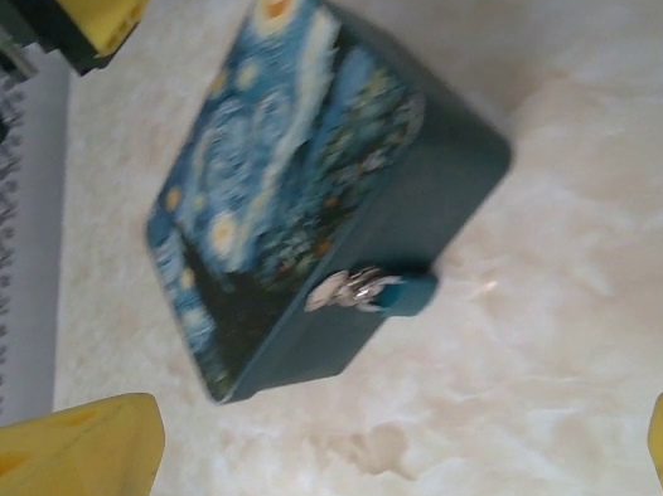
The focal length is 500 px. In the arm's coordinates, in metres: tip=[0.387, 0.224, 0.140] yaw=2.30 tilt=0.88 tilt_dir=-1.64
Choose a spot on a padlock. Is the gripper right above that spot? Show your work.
Padlock: pixel (405, 291)
Spot straight below the gripper: (620, 355)
Offset right in the image ~ -0.088 m
Offset up in the image ~ 0.026 m
Image right, in the arm's axes = (cos(yaw), sin(yaw)) = (cos(2.30), sin(2.30)) = (-0.666, 0.746)
Image up, in the arm's axes = (-sin(yaw), cos(yaw)) = (-0.746, -0.666)
Move = offset right * image right + offset up * image up = -0.088 * (-0.666, 0.746) + 0.026 * (-0.746, -0.666) = (0.039, -0.083) m
Goal = tip + move = (0.387, 0.224) + (0.039, -0.083) = (0.426, 0.141) m
Distance to move = sqrt(0.039**2 + (-0.083)**2) = 0.092 m
Lined up (within 0.02 m)? 0.092 >= 0.02, so no
